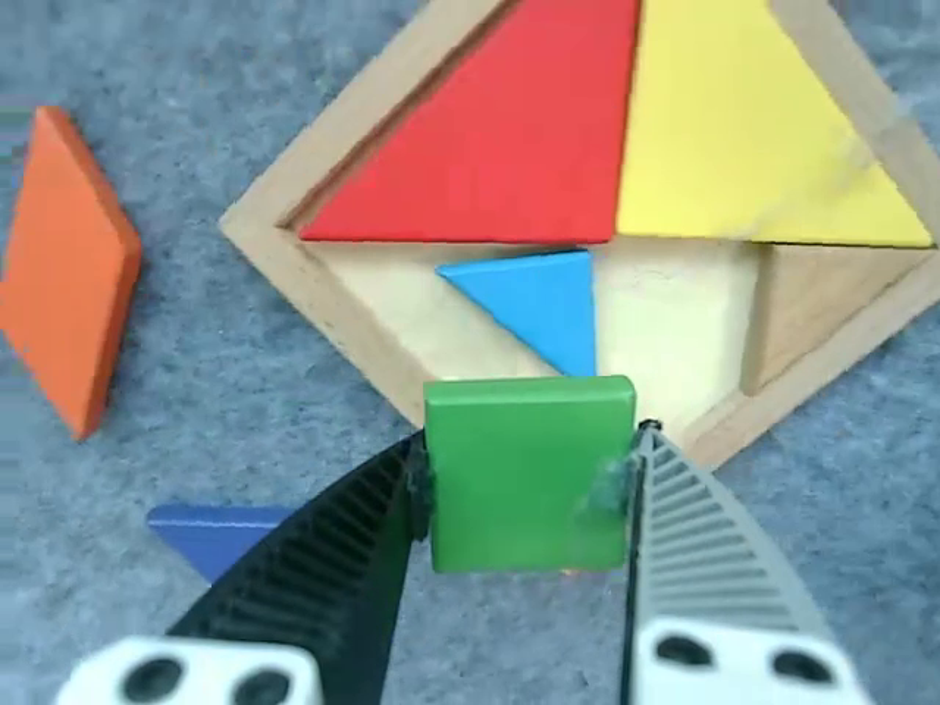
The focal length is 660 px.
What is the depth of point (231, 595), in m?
0.086
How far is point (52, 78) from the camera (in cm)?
14.5
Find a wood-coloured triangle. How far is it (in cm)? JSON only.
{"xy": [815, 294], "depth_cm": 14.1}
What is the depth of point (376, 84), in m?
0.136
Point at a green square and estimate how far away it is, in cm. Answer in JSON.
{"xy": [528, 469], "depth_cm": 11.6}
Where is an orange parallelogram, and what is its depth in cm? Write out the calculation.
Position in the image: (66, 287)
Opposite edges: (70, 118), (70, 429)
Size in the image = 429 - 118 = 311 px
Real size ≈ 7.0 cm
Distance = focal length * real size / size in the image = 660 * 7.0 / 311 = 14.9 cm
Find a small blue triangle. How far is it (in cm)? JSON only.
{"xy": [544, 300], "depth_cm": 14.4}
